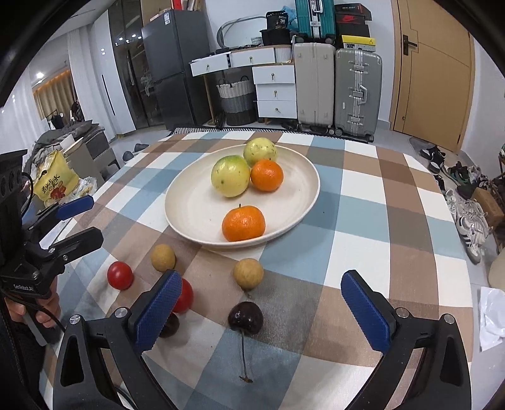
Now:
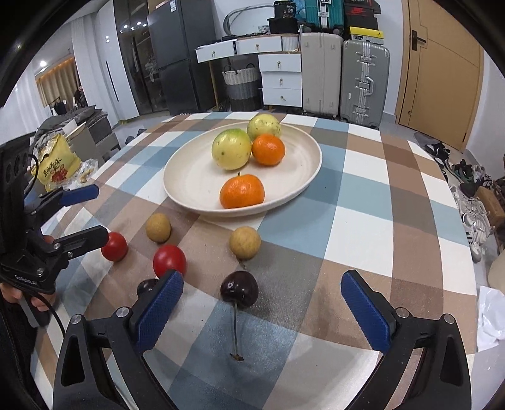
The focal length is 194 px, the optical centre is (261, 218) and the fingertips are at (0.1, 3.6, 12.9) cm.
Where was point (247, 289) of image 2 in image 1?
[252, 318]
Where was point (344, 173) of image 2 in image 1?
[342, 196]
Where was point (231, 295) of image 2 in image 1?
[238, 325]
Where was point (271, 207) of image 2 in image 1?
[272, 237]
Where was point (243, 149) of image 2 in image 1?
[242, 178]
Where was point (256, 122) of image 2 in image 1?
[251, 147]
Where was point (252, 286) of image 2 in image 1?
[257, 315]
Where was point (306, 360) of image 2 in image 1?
[309, 379]
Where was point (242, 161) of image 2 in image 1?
[241, 189]
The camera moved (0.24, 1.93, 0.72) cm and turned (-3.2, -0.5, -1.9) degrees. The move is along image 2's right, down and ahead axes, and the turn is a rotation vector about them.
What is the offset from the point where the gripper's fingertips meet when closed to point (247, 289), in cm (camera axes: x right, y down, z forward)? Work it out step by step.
Same point in image 1: (252, 318)
Lens distortion: too large to triangulate
Depth by eye: about 13.3 cm
Right of the camera: about -1.0 cm
Down from the camera: about 5.1 cm
From the fingertips = (right, down, depth) - fingertips = (-1.0, 5.1, 13.3) - (0.1, 3.6, 12.9) = (-1.1, 1.5, 0.4) cm
Between the fingers? maybe
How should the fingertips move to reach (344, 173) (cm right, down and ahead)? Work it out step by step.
Same point in image 1: (342, 196)
Lens distortion: too large to triangulate
Depth by eye: about 23.9 cm
Right of the camera: about 11.1 cm
Down from the camera: about -6.0 cm
From the fingertips = (right, down, depth) - fingertips = (11.1, -6.0, 23.9) - (0.1, 3.6, 12.9) = (11.0, -9.6, 11.0) cm
Between the fingers? no
